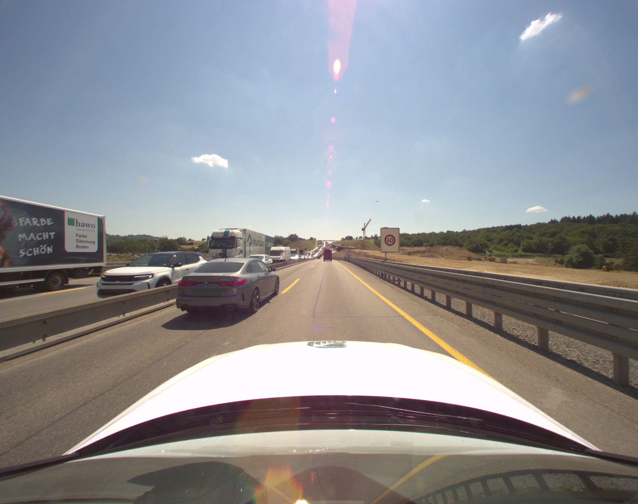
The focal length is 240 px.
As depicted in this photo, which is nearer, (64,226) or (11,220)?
(11,220)

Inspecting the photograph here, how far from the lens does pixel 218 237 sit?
21861mm

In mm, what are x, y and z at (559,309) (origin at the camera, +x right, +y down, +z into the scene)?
(3340, 830, 3376)

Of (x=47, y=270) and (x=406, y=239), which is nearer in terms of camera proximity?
(x=47, y=270)

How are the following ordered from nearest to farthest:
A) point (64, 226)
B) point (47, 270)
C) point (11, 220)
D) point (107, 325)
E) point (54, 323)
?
1. point (54, 323)
2. point (107, 325)
3. point (11, 220)
4. point (47, 270)
5. point (64, 226)

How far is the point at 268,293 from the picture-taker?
7.73 metres

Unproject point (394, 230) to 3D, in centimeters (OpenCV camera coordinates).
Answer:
(470, -130, 1577)

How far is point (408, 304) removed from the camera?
7.09m

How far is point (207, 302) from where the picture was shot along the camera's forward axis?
4562mm

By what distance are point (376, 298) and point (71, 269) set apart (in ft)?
44.6

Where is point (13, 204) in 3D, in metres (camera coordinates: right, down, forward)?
(-11.15, -1.65, 8.58)

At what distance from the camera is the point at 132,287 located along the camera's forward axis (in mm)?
7176

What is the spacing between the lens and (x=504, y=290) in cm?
445

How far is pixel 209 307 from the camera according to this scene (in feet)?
14.9

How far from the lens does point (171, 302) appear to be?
4.61 metres

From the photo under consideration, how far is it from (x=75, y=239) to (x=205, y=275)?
36.1 ft

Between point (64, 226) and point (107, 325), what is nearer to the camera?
point (107, 325)

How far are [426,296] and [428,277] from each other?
117 centimetres

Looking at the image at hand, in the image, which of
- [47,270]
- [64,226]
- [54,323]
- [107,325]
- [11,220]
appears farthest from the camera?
[64,226]

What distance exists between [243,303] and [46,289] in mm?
11015

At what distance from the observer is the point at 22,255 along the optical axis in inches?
348

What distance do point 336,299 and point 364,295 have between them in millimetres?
1365

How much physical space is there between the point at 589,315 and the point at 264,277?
647 cm
